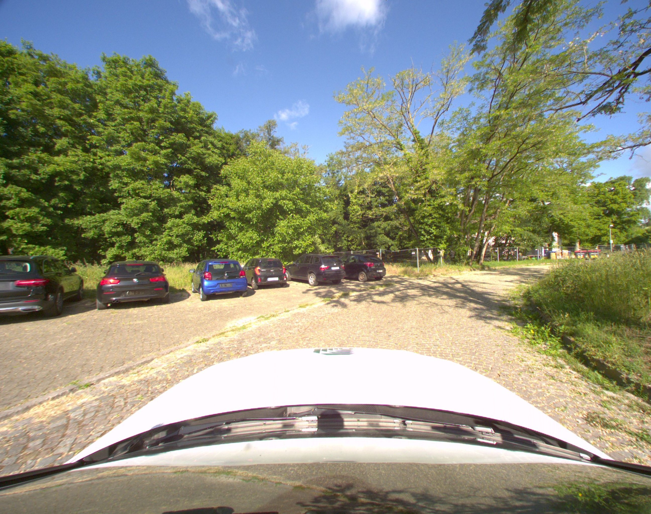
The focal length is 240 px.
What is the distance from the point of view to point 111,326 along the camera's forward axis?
5637 millimetres

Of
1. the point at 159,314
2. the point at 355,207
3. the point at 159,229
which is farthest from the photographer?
the point at 355,207

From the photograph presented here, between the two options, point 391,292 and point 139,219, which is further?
point 139,219

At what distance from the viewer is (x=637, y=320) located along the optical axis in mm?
4163

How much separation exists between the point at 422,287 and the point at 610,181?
102 meters

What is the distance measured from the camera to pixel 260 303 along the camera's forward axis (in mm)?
8342

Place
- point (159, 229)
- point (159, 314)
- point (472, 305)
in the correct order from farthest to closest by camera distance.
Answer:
point (159, 229) → point (472, 305) → point (159, 314)

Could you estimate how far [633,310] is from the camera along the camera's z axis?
14.2 feet

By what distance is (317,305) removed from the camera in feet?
26.1

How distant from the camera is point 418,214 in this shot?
19.4m

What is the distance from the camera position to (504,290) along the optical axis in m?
10.0

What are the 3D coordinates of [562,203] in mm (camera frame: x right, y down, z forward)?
(26275, -5855, 27576)

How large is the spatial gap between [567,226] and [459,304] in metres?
45.3

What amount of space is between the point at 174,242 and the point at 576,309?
70.8ft

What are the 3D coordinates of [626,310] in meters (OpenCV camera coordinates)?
(5.33, 0.98, 4.39)

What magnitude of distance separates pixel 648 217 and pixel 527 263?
261ft

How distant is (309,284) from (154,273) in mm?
7081

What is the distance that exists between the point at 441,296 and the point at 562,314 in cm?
419

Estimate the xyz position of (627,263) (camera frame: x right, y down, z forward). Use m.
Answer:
(6.89, 0.18, 5.64)

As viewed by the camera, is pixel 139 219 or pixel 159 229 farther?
pixel 159 229

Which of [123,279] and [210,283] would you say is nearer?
[123,279]

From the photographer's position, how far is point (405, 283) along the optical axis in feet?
43.3

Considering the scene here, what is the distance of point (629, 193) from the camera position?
189 feet
